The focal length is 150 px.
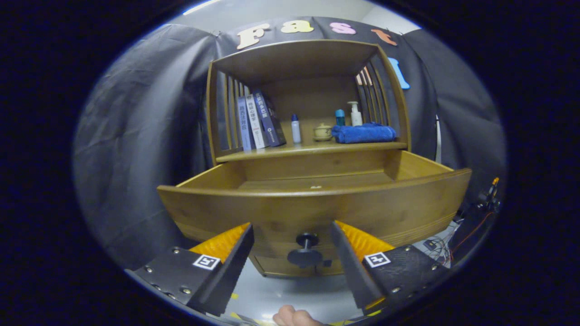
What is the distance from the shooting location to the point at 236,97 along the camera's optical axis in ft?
1.665

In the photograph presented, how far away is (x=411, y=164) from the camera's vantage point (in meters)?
0.272

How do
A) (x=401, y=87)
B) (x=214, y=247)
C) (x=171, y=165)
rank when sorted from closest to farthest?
(x=214, y=247) → (x=401, y=87) → (x=171, y=165)

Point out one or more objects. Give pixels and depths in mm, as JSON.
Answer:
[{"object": "round dark knob", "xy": [306, 238], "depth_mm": 150}]

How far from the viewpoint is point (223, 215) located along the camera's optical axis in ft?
0.532

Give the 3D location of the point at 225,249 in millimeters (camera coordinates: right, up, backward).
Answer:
(-50, -69, -86)

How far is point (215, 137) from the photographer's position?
383mm

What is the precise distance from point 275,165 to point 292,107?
36.8 cm

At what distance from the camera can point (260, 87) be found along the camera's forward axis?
2.096 feet

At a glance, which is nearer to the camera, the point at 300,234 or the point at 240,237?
the point at 240,237

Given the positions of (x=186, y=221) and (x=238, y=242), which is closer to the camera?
(x=238, y=242)

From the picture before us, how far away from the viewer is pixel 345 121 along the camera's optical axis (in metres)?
0.637

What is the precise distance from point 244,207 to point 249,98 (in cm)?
52.4

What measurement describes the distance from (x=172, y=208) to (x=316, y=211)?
24.2 cm

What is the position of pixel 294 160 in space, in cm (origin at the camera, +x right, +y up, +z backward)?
(0.4, 3.1, -46.5)

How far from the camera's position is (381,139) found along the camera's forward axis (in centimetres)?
36.0

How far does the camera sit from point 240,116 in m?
0.522

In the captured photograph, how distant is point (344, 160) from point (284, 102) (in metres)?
0.444
